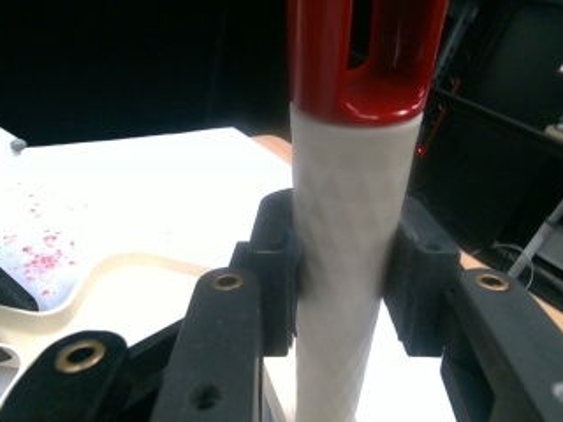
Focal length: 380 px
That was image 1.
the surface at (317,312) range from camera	0.09 m
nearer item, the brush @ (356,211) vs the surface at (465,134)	the brush @ (356,211)
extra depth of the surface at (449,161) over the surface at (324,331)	1.73 m
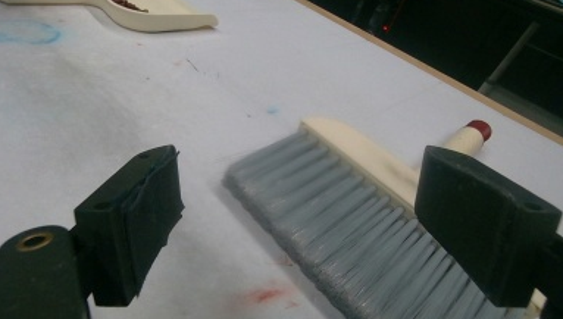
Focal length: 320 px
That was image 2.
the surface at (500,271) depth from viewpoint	0.07 m
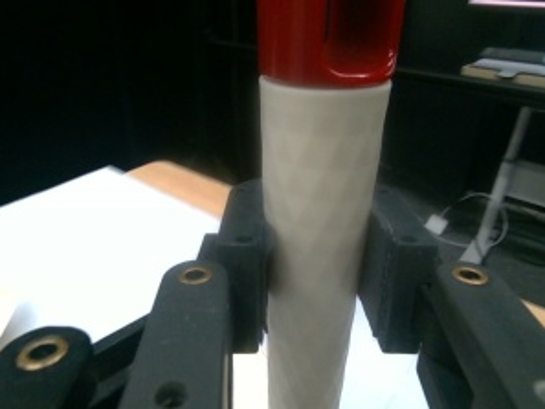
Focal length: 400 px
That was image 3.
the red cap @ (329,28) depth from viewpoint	0.06 m
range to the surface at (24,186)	1.16 m
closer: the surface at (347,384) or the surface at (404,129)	the surface at (347,384)
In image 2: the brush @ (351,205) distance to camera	0.18 m
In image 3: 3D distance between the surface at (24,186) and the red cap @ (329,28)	1.31 m
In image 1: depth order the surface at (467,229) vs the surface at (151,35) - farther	the surface at (467,229)
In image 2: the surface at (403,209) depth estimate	0.18 m
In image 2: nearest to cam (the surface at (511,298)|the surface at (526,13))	the surface at (511,298)
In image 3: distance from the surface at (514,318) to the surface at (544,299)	1.64 m
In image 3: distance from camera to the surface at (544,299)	1.38 m
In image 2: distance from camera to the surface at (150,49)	0.28 m
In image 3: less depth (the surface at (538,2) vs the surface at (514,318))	the surface at (514,318)
